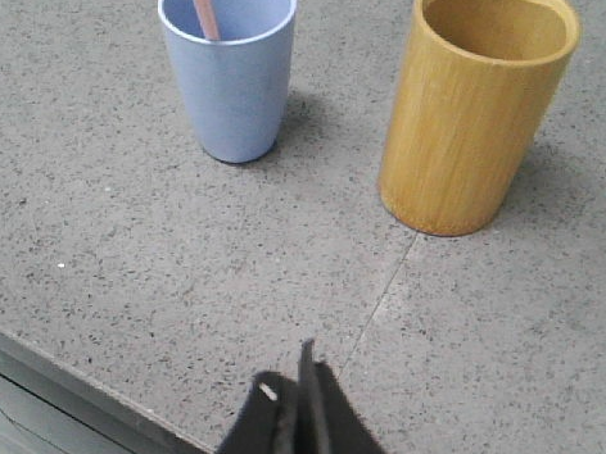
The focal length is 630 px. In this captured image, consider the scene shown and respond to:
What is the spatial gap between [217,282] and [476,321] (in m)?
0.151

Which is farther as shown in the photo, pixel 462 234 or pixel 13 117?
pixel 13 117

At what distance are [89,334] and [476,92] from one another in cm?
24.1

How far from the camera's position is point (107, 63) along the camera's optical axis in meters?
0.494

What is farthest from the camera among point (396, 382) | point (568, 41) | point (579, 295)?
point (579, 295)

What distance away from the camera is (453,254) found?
391 mm

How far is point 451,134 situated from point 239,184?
0.489ft

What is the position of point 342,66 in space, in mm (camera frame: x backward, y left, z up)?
(-501, -31, 126)

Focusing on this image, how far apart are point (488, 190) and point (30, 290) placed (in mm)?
272

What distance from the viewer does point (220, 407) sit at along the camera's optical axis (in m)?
0.325

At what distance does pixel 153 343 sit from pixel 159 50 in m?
0.262

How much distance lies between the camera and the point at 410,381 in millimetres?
338

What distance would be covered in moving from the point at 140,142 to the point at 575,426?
321 mm

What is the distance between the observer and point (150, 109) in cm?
46.3

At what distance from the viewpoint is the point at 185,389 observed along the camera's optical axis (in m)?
0.330

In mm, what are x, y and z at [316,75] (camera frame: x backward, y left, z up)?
(-494, -10, 118)

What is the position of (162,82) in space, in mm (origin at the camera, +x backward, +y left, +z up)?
(-482, 107, 110)

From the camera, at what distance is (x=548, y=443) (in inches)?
12.64

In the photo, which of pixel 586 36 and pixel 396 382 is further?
pixel 586 36

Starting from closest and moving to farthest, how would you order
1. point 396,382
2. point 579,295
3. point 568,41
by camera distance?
point 568,41 → point 396,382 → point 579,295

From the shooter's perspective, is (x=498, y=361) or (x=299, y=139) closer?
(x=498, y=361)

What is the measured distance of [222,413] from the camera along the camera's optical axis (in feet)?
1.059

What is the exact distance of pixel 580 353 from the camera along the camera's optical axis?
35.3 centimetres
